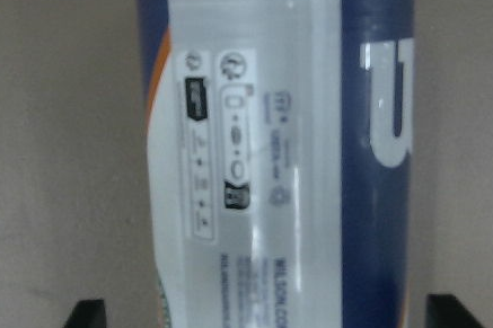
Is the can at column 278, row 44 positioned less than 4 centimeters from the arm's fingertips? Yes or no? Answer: no
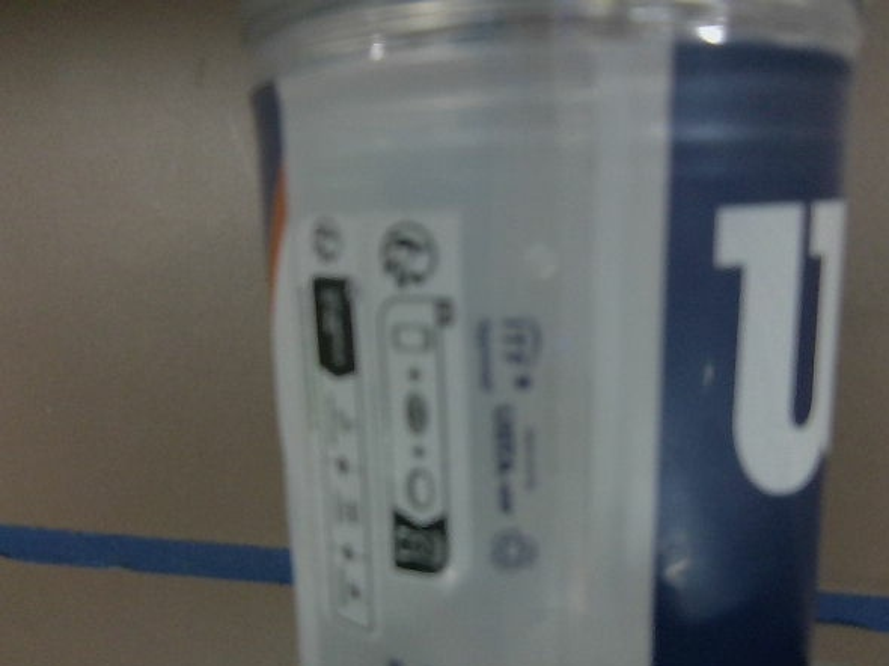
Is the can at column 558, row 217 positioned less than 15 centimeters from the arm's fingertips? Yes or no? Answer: yes
